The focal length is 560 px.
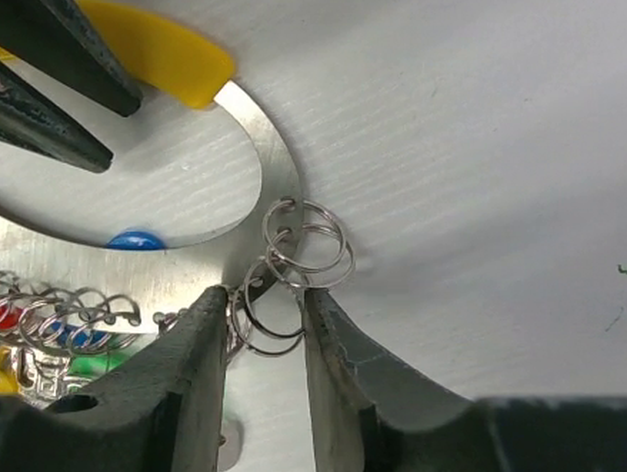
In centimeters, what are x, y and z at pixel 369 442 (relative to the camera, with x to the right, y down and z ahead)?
(0.6, 2.1, 5.7)

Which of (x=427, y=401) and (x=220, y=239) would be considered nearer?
(x=427, y=401)

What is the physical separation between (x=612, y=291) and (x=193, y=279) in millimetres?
114

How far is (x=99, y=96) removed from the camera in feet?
0.471

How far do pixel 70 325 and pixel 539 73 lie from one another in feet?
0.489

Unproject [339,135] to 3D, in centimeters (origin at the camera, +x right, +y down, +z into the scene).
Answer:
(0.7, -2.7, 14.9)

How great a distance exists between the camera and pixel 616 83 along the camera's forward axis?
0.137 m

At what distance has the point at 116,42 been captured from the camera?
0.485 feet

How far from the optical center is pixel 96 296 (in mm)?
168

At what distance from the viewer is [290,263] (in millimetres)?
160

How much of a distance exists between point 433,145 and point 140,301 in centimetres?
9.6

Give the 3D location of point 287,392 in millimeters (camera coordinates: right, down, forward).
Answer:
(-8, 48, 172)

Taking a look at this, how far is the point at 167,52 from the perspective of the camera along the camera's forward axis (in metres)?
0.146

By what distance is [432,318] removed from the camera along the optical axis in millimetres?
159

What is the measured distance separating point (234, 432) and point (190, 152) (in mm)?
90

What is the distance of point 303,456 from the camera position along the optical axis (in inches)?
6.96

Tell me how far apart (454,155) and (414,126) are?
13 mm

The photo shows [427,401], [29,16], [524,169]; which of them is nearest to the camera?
[427,401]

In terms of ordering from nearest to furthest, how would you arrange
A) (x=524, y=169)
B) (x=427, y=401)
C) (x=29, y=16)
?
1. (x=427, y=401)
2. (x=29, y=16)
3. (x=524, y=169)

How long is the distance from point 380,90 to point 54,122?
0.262 ft

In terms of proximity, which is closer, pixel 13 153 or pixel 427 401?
pixel 427 401

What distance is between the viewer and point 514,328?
15.6 centimetres

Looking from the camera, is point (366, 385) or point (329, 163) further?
point (329, 163)
